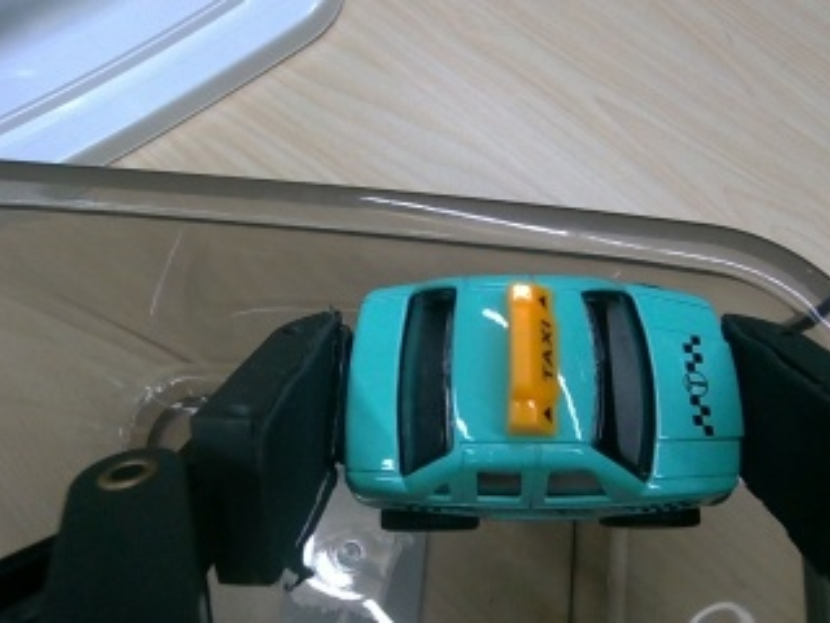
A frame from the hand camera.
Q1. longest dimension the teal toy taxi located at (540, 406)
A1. approx. 0.058 m

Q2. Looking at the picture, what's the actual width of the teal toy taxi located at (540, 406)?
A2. approx. 0.036 m

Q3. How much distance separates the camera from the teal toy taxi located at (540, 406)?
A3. approx. 0.077 m

